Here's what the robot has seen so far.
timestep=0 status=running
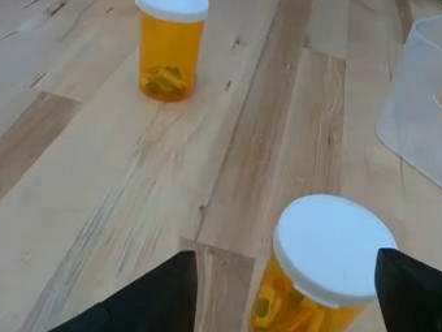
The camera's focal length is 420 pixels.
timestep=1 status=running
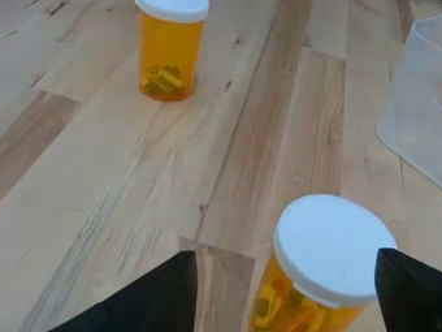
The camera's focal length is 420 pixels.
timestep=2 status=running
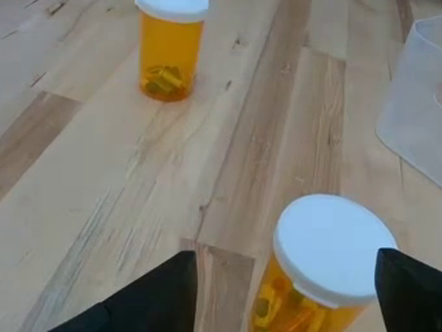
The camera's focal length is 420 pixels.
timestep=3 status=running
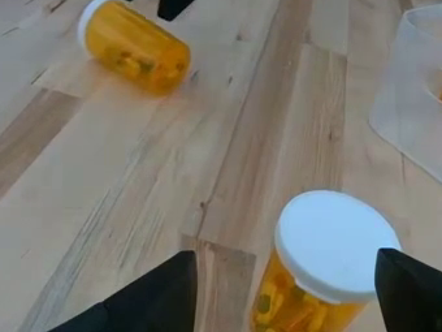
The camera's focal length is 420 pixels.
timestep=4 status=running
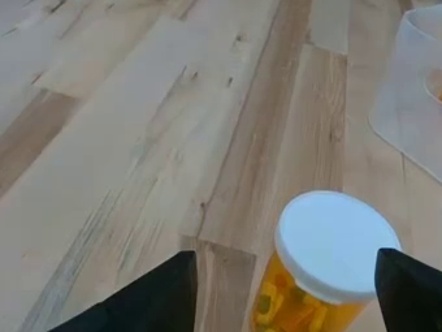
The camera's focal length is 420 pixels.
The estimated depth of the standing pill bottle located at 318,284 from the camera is 13.7 centimeters.
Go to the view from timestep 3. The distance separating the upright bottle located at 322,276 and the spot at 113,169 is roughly 15.3 centimeters.
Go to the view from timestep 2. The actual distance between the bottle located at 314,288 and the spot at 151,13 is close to 20.4 centimeters.
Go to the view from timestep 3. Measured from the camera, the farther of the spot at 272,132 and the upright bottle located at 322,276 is the spot at 272,132.
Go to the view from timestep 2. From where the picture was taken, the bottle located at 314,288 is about 13.7 centimeters away.
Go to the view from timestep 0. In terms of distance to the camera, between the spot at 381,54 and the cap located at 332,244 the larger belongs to the spot at 381,54.
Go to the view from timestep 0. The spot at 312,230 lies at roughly 15.2 centimeters from the camera.
